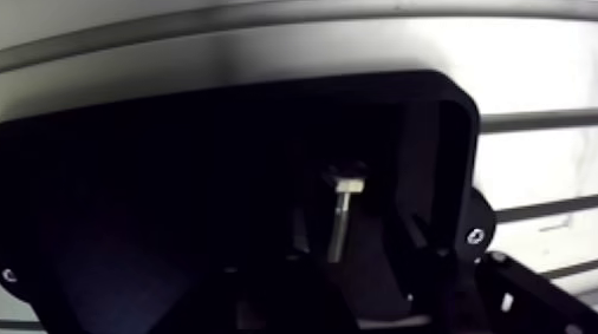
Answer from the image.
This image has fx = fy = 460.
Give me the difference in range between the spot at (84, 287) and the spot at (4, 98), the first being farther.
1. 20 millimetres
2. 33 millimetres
2.

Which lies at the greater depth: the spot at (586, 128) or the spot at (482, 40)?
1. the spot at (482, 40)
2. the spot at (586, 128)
2.

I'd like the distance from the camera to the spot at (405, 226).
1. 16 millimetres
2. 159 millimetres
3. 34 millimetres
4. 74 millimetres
2.

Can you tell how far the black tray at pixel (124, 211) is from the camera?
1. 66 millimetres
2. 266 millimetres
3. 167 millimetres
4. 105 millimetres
3.

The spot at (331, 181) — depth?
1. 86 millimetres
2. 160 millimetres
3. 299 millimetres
2.

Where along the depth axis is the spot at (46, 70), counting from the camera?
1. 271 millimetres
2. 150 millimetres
2.

